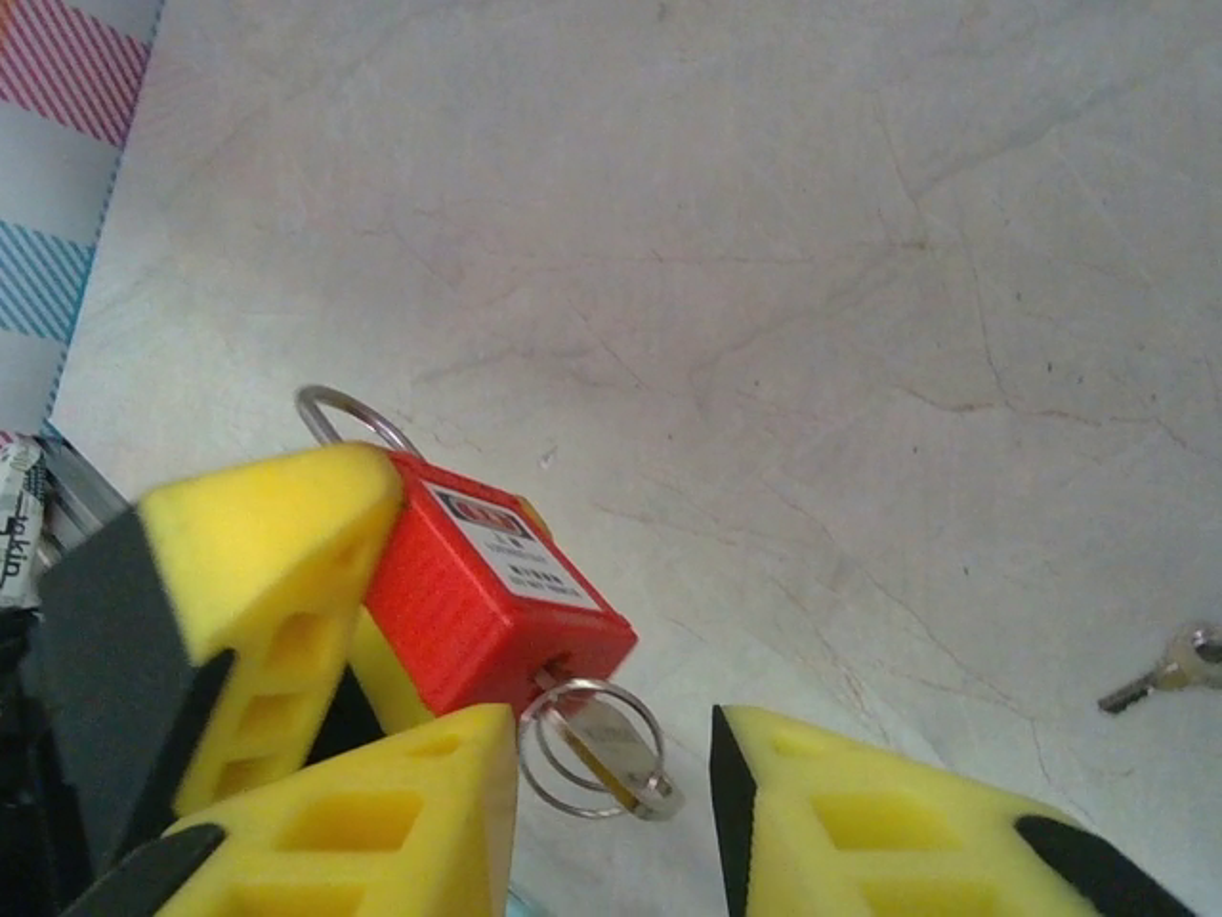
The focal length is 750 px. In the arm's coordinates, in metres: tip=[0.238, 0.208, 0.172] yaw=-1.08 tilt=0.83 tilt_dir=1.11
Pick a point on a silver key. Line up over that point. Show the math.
Silver key: pixel (1190, 663)
Where the gripper would land: (901, 654)
Error right in the image ≈ 0.069 m
Error up in the image ≈ -0.001 m
Image right, in the arm's axes = (cos(yaw), sin(yaw)) = (cos(-1.08), sin(-1.08)) = (0.471, -0.882)
Image up, in the arm's axes = (-sin(yaw), cos(yaw)) = (0.882, 0.471)
Move = error right · image right + error up · image up = 0.069 · (0.471, -0.882) + (-0.001) · (0.882, 0.471) = (0.032, -0.061) m
Target = tip + move = (0.238, 0.208) + (0.032, -0.061) = (0.270, 0.147) m
Distance to move = √(0.032² + (-0.061)²) = 0.069 m
Lined up to begin with (within 0.02 m)? 0.069 ≥ 0.02, so no
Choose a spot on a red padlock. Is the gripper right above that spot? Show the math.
Red padlock: pixel (482, 606)
Where the gripper would land: (901, 654)
Error right in the image ≈ -0.023 m
Error up in the image ≈ 0.017 m
Image right, in the arm's axes = (cos(yaw), sin(yaw)) = (cos(-1.08), sin(-1.08)) = (0.471, -0.882)
Image up, in the arm's axes = (-sin(yaw), cos(yaw)) = (0.882, 0.471)
Move = error right · image right + error up · image up = -0.023 · (0.471, -0.882) + 0.017 · (0.882, 0.471) = (0.004, 0.028) m
Target = tip + move = (0.238, 0.208) + (0.004, 0.028) = (0.242, 0.236) m
Distance to move = √(0.004² + 0.028²) = 0.028 m
Lined up (within 0.02 m)? 0.028 ≥ 0.02, so no
